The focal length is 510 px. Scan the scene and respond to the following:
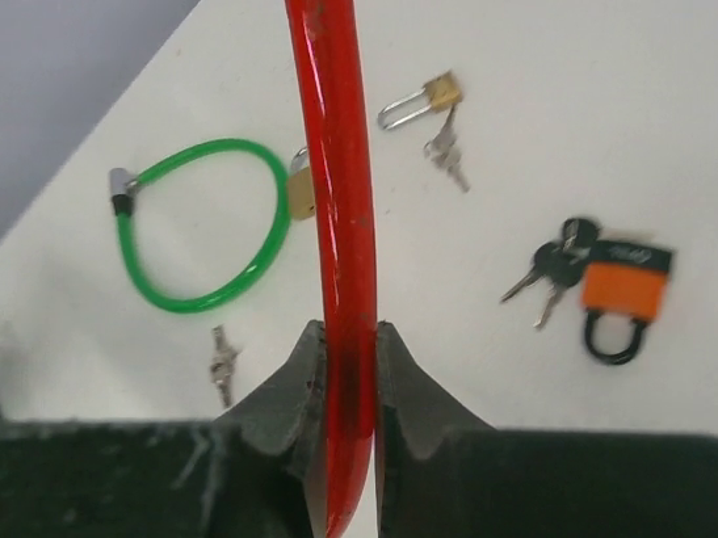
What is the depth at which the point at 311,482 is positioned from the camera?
0.073 m

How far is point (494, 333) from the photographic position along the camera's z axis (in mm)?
332

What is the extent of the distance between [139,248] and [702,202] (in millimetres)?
488

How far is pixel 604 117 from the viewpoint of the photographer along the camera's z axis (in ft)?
1.184

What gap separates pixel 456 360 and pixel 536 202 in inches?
4.88

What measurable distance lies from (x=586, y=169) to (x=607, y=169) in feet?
0.044

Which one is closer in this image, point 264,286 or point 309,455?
point 309,455

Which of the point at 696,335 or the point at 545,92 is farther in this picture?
the point at 545,92

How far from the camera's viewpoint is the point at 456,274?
0.361m

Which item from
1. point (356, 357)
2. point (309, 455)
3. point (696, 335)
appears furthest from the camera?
point (696, 335)

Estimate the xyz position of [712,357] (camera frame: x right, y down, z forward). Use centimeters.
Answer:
(19.2, 4.8, 27.5)

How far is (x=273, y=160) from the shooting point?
48.1cm

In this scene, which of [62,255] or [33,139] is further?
[33,139]

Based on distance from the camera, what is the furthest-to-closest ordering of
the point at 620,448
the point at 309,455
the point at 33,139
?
1. the point at 33,139
2. the point at 309,455
3. the point at 620,448

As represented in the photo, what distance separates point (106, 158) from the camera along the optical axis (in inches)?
24.65

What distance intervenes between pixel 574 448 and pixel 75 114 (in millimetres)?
840

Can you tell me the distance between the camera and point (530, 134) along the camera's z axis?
38.1 cm

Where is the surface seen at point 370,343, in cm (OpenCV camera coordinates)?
(0.3, 1.8, 12.3)

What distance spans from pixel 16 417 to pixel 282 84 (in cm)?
43.2

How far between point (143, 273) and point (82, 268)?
4.05 inches

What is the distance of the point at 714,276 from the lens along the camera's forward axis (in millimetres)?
290

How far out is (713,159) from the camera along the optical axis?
12.49 inches

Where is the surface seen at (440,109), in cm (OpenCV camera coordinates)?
(6.7, -13.2, 42.4)
